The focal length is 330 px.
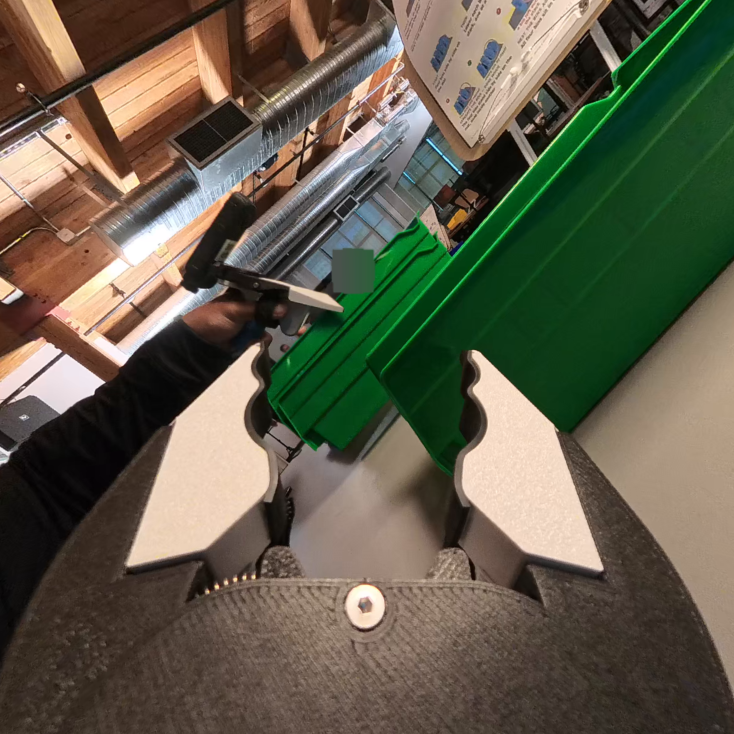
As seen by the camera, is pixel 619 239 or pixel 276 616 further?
pixel 619 239

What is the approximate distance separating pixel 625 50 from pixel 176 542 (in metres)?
4.449

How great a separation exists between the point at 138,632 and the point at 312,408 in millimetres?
336

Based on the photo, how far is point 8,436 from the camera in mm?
3376

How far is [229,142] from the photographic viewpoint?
2.680m

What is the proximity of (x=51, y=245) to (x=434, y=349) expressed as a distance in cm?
393.4

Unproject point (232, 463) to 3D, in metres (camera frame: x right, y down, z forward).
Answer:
(-0.031, 0.023, 0.077)

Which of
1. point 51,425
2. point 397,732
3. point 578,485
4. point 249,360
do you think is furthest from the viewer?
point 51,425

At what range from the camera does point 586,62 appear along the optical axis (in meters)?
4.501

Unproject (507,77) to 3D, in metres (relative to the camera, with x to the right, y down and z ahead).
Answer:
(0.205, -0.420, 0.503)

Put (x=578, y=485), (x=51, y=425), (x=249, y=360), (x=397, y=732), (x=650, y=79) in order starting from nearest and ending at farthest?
(x=397, y=732)
(x=578, y=485)
(x=249, y=360)
(x=650, y=79)
(x=51, y=425)

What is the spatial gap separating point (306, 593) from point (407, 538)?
0.671 feet

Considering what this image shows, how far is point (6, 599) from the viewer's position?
0.895ft

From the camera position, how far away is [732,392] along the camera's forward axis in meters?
0.129

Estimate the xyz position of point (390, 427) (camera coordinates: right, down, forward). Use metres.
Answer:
(0.031, 0.081, 0.435)

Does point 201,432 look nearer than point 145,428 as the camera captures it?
Yes

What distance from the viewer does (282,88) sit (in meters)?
3.098

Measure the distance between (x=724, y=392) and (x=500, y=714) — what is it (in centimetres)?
15.8

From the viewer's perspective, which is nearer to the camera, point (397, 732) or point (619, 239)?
point (397, 732)

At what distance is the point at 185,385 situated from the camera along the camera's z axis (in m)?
0.411

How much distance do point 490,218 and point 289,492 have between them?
1.933 feet

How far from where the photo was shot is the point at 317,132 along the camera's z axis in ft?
16.583

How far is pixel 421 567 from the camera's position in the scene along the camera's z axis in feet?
0.652
